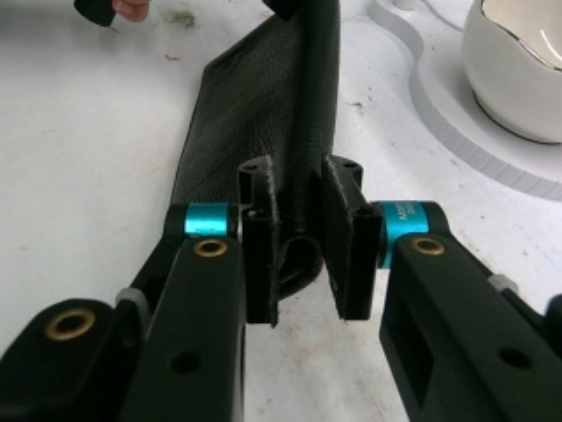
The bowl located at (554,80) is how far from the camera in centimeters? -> 20.4 cm.
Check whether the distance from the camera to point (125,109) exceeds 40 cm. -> No.
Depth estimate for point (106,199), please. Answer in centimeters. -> 18.9 cm.
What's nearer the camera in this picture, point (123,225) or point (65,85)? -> Point (123,225).
